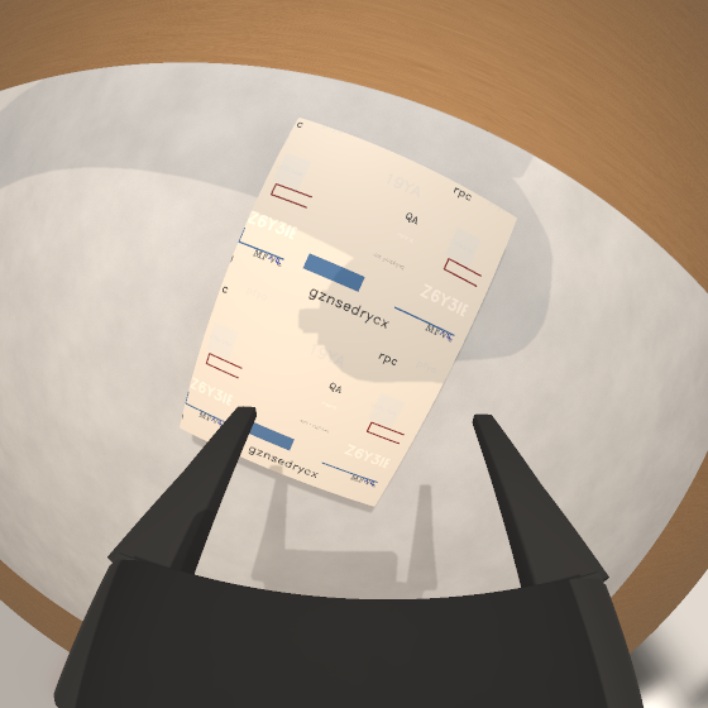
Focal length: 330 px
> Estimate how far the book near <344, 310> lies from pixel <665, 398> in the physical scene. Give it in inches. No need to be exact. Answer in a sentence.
The distance from pixel <665, 398> to the book near <344, 310> is 12 inches.
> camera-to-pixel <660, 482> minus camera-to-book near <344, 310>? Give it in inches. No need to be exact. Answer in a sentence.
The camera's distance to pixel <660, 482> is greater than its distance to the book near <344, 310> by 3 inches.
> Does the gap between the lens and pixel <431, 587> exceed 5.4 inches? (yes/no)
Yes.
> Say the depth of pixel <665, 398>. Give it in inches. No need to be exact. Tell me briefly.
The range from the camera to pixel <665, 398> is 9 inches.
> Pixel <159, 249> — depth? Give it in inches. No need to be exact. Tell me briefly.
From the lens, pixel <159, 249> is about 7 inches away.
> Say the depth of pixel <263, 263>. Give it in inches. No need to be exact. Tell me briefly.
Along the camera's viewing axis, pixel <263, 263> is 7 inches out.
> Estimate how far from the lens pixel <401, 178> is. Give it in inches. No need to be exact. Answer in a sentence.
From the viewpoint of this photo, pixel <401, 178> is 6 inches away.
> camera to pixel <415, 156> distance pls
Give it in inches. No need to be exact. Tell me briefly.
The distance between the lens and pixel <415, 156> is 7 inches.
